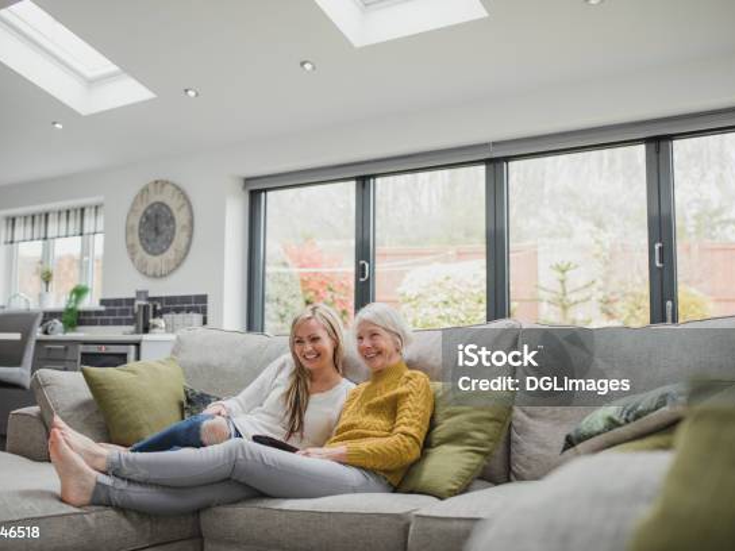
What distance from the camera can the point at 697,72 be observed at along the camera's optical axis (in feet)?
12.1

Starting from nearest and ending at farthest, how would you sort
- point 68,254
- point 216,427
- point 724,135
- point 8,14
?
point 216,427
point 724,135
point 8,14
point 68,254

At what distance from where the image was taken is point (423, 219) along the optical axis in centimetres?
482

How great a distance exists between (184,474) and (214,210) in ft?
12.1

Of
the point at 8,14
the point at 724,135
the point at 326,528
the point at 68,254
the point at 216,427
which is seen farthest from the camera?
the point at 68,254

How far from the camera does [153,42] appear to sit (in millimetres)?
4340

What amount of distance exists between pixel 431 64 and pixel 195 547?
3.04 m

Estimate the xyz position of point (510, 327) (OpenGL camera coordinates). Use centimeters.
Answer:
(51, -19, -241)

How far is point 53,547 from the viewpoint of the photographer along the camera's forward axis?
1.80m

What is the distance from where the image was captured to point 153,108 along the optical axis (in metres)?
5.10

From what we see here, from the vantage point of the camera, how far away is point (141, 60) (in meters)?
4.52

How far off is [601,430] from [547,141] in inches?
107

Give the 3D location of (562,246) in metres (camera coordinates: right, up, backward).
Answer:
(1.23, 0.18, -4.27)

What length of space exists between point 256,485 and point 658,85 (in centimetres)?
313

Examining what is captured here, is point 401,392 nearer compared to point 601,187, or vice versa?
point 401,392

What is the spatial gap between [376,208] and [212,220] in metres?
1.39

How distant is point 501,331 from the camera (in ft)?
7.86

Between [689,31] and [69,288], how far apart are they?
5.91 metres

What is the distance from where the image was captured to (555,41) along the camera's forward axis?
3.71 m

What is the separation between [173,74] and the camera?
4656mm

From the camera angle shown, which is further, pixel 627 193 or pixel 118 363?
pixel 118 363

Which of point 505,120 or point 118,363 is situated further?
point 118,363

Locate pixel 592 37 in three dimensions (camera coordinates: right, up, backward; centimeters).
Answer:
(121, 128, -363)
